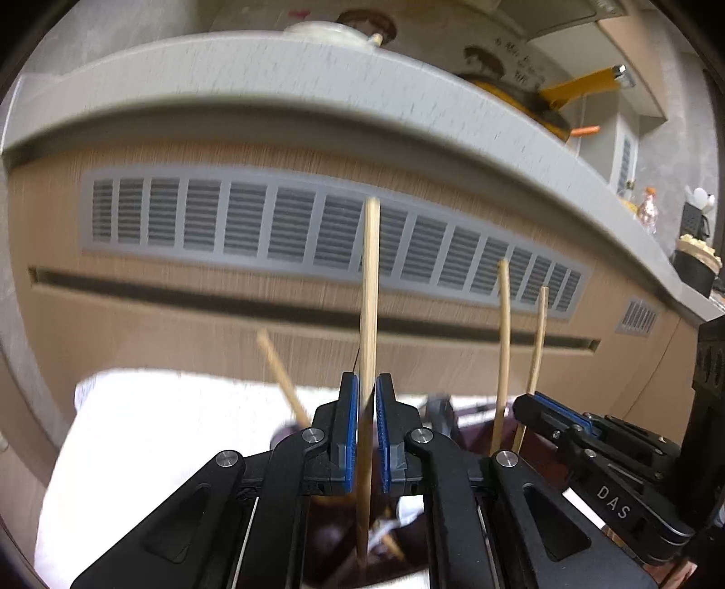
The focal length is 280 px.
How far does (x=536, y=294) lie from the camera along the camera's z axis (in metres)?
0.279

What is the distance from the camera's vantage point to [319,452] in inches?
2.99

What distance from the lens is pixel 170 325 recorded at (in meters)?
0.219

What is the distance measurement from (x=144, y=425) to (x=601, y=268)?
0.580m

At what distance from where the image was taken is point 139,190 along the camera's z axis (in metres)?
0.159

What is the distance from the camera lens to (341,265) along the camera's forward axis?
0.224m

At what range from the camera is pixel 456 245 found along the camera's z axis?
0.235m

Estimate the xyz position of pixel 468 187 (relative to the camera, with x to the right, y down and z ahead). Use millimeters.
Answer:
(90, -103, 214)

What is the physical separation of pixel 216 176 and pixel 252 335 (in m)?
0.143

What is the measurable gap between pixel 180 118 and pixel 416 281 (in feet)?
0.808

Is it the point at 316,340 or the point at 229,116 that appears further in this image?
the point at 316,340

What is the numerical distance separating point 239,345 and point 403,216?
0.187 meters

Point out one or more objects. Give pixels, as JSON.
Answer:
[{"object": "upright chopstick", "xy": [369, 295]}]

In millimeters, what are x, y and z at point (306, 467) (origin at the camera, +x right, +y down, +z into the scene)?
(-17, 47, 70)

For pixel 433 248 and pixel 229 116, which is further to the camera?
pixel 433 248

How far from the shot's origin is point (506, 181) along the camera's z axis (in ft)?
0.707

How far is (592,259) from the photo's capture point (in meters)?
0.278

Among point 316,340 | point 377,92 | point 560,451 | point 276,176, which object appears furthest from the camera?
point 316,340
